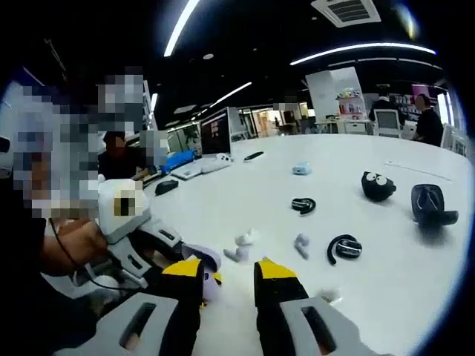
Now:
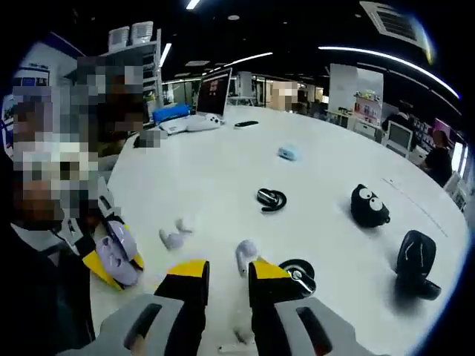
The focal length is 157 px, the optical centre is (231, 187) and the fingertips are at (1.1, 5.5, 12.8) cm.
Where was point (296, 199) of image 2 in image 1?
[322, 200]
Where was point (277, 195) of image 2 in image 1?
[307, 200]
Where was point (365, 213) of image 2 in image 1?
[376, 190]
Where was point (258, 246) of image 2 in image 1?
[309, 236]
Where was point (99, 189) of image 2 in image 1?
[155, 226]
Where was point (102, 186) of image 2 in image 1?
[157, 223]
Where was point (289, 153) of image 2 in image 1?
[302, 169]
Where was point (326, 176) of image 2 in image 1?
[337, 177]
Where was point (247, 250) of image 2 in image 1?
[304, 240]
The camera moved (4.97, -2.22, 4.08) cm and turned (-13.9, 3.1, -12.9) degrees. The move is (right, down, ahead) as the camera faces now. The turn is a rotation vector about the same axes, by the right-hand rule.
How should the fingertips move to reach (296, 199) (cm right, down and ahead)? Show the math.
Match in image 1: (322, 200)
Lens distortion: too large to triangulate
Depth ≈ 21.1 cm
Right of the camera ≈ 9.3 cm
Down from the camera ≈ 1.7 cm
From the fingertips = (right, down, depth) − fingertips = (9.3, 1.7, 21.1) − (1.1, 5.5, 12.8) = (8.2, -3.8, 8.3) cm
Would the fingertips close on that exact spot? no
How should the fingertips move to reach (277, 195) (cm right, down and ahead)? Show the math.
Match in image 1: (307, 200)
Lens distortion: too large to triangulate
Depth ≈ 21.0 cm
Right of the camera ≈ 6.4 cm
Down from the camera ≈ 1.1 cm
From the fingertips = (right, down, depth) − fingertips = (6.4, 1.1, 21.0) − (1.1, 5.5, 12.8) = (5.3, -4.4, 8.2) cm
Would the fingertips close on that exact spot? no
